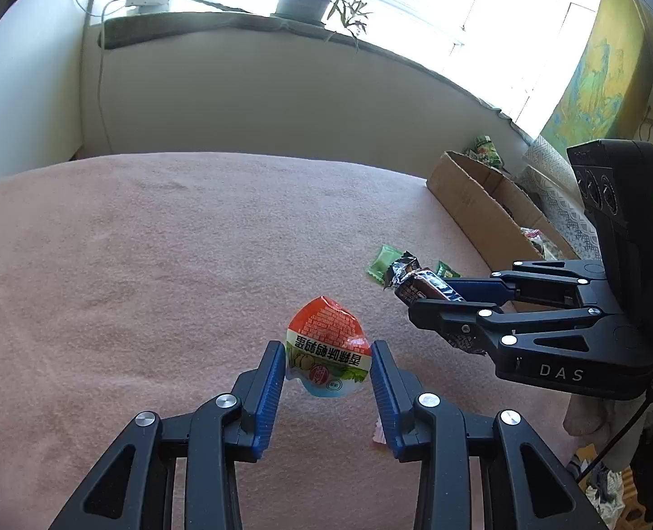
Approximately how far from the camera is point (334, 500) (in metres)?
0.10

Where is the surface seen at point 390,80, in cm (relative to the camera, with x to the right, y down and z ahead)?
(16.9, -49.8, 61.1)

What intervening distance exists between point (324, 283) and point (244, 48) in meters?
0.58

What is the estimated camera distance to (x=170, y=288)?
15.3cm

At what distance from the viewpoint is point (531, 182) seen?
100.0cm

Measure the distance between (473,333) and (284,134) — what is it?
2.212 ft

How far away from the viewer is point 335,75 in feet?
1.87

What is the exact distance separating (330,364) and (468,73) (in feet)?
6.61

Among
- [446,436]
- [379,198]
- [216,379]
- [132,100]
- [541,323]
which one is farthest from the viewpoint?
[132,100]

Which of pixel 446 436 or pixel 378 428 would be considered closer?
pixel 446 436

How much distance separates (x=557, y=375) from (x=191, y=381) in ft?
0.55

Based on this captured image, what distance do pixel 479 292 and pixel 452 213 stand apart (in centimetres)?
20.3

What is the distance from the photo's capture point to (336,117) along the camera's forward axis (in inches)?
26.07

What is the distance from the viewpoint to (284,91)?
1.860ft

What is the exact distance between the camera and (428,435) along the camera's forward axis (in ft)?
0.21

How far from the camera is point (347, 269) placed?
21.2cm

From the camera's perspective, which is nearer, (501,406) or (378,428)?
(378,428)

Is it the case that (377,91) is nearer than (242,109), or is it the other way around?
(242,109)

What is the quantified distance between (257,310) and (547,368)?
0.509 ft

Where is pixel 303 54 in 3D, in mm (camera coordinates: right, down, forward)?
(-53, -490, 508)

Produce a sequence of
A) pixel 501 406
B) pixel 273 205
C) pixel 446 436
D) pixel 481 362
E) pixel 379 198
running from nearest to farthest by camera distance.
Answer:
1. pixel 446 436
2. pixel 501 406
3. pixel 481 362
4. pixel 273 205
5. pixel 379 198

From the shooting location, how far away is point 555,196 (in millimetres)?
896

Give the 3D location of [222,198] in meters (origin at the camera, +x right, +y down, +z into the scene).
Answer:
(-0.091, -0.059, 0.226)
